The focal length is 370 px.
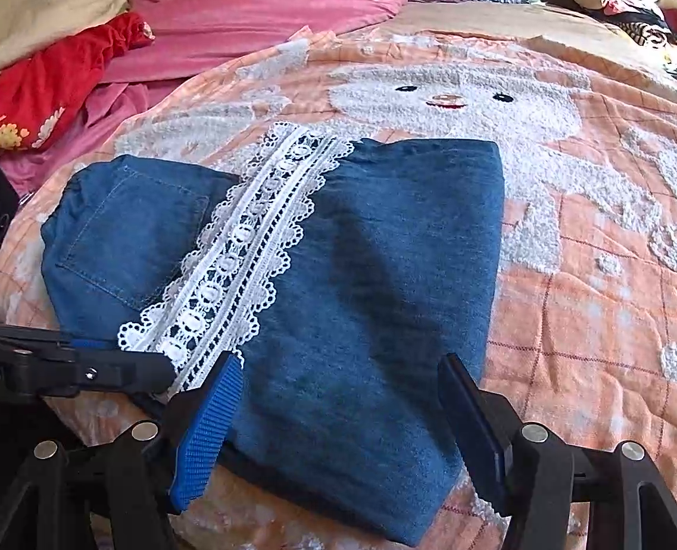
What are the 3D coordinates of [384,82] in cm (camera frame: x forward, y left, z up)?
(42.1, -6.0, 24.7)

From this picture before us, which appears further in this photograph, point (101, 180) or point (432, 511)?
point (101, 180)

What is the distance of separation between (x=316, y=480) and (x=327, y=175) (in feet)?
0.562

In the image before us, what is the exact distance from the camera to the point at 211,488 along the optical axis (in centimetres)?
15.4

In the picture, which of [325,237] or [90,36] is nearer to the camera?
[325,237]

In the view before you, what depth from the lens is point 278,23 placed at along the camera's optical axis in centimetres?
67.9

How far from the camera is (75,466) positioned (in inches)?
2.39

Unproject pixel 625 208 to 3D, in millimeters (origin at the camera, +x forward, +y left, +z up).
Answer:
(192, -198, 45)

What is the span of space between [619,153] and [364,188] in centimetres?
25.2

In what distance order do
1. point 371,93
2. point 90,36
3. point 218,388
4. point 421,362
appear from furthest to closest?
point 90,36 > point 371,93 > point 421,362 > point 218,388

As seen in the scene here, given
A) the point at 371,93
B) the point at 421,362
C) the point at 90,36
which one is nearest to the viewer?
the point at 421,362

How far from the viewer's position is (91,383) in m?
0.123

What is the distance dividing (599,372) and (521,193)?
131 mm

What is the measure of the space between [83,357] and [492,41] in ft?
2.647

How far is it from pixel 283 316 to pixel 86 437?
0.607 feet

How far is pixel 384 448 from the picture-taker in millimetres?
133

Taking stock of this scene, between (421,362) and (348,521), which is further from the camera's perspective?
(421,362)

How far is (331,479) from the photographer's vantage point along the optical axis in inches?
4.89

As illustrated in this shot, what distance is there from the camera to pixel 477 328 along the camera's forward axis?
152 millimetres

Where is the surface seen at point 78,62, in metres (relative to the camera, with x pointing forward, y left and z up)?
(0.451, 0.472, 0.382)

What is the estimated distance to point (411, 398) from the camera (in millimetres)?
143

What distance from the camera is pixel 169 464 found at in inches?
2.66

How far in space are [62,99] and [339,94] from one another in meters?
0.497
